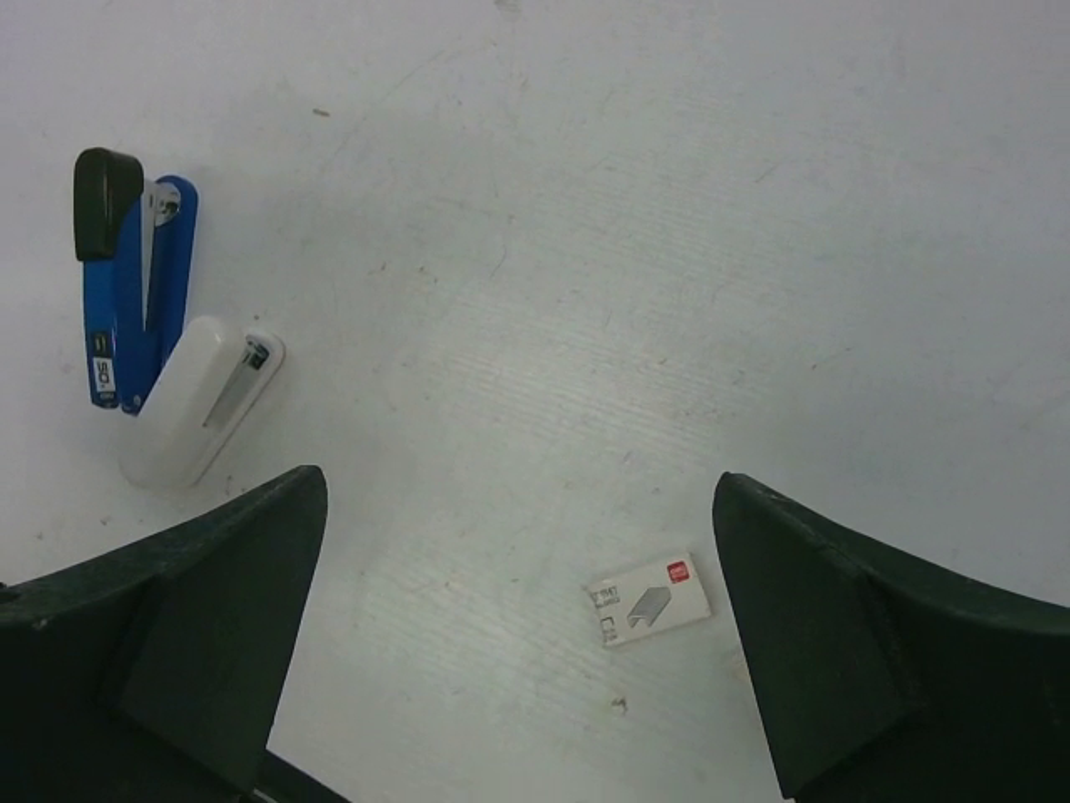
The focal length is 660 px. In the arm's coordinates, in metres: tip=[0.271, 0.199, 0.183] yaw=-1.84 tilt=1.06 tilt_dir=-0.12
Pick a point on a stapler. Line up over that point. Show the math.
Stapler: at (136, 225)
Where the gripper would land: (618, 499)
Offset right in the image ~ -0.266 m
Offset up in the image ~ 0.155 m
Image right, in the arm's axes = (cos(yaw), sin(yaw)) = (cos(-1.84), sin(-1.84)) = (-0.266, -0.964)
Image up, in the arm's axes = (-sin(yaw), cos(yaw)) = (0.964, -0.266)
Move = offset right * image right + offset up * image up = -0.266 * (-0.266, -0.964) + 0.155 * (0.964, -0.266) = (0.220, 0.215) m
New position = tip + move = (0.271, 0.199) + (0.220, 0.215) = (0.491, 0.414) m
Length of the move = sqrt(0.220**2 + 0.215**2) = 0.308 m
Lined up before the move (within 0.02 m)? 0.308 >= 0.02, so no
